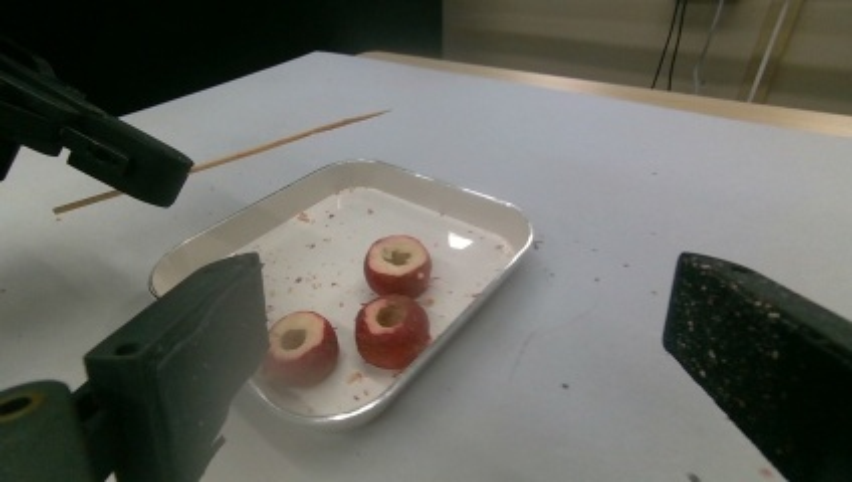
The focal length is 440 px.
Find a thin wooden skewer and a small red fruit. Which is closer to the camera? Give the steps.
Thin wooden skewer: pixel (268, 145), depth ≈ 36.2 cm
Small red fruit: pixel (392, 322), depth ≈ 17.1 cm
Compare the depths: 17.1 < 36.2
Closer to the camera: small red fruit
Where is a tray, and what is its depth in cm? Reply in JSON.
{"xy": [312, 225], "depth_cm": 25.8}
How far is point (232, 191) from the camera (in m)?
0.306
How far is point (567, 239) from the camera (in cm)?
23.2
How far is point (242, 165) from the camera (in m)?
0.339
